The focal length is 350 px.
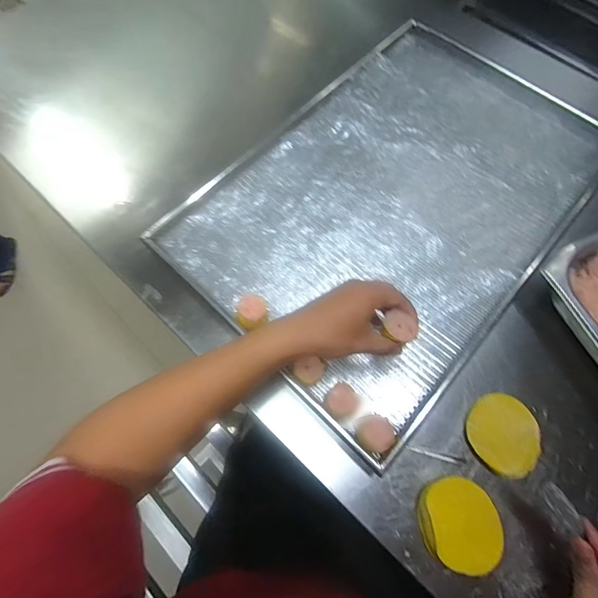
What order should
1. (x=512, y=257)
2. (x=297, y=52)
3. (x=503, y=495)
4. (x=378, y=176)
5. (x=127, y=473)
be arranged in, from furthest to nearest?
(x=297, y=52) → (x=378, y=176) → (x=512, y=257) → (x=503, y=495) → (x=127, y=473)

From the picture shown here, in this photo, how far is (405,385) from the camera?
43.2 cm

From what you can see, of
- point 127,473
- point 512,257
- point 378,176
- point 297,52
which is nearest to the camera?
point 127,473

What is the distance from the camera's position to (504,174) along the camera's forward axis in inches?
20.52

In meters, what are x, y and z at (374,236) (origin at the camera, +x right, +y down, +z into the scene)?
(0.107, -0.090, 0.493)

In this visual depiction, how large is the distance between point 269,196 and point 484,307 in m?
0.33

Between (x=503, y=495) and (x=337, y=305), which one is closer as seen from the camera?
(x=337, y=305)

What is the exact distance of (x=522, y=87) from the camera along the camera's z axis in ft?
1.86

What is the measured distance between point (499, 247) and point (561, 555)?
354mm

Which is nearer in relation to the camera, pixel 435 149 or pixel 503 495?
pixel 503 495

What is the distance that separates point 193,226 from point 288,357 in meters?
0.26

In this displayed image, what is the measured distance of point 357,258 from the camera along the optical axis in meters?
0.49

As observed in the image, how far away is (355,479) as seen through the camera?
1.324ft

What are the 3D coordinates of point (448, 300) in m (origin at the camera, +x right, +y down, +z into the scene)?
(0.194, 0.001, 0.456)

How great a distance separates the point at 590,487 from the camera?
0.41 m

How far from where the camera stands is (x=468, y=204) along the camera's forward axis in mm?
510

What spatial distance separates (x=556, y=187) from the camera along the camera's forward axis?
50.1 centimetres

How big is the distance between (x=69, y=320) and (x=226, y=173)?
150.7 centimetres

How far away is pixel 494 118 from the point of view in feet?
1.79

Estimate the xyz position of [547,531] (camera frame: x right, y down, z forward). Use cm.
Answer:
(26.6, 24.6, 39.0)

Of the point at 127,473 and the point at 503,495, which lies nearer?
the point at 127,473

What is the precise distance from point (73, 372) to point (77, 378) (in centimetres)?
3.8
